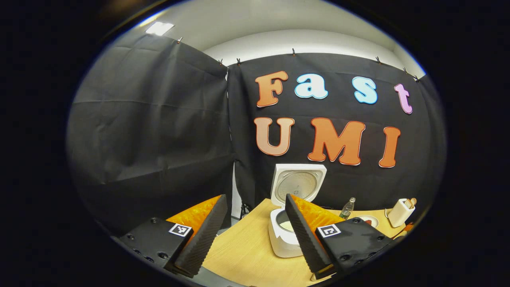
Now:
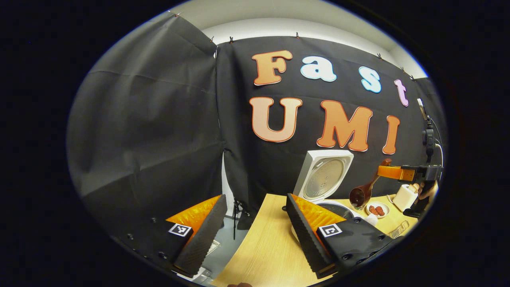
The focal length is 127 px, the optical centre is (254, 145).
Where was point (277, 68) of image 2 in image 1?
[275, 90]
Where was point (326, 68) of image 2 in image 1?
[318, 85]
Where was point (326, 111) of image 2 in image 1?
[316, 128]
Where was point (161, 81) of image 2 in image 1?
[181, 109]
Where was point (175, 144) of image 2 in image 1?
[193, 154]
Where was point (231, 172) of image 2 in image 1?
[239, 178]
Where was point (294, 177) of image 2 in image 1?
hidden
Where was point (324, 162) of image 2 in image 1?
[289, 174]
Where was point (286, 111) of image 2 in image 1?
[281, 129]
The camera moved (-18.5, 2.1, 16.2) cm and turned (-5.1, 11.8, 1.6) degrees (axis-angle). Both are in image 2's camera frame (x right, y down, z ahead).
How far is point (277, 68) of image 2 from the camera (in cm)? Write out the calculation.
Same point in image 1: (275, 90)
Lens distortion: too large to triangulate
Depth ≈ 69.5 cm
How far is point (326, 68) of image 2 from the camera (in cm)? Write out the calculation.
Same point in image 1: (318, 85)
Lens distortion: too large to triangulate
Depth ≈ 58.5 cm
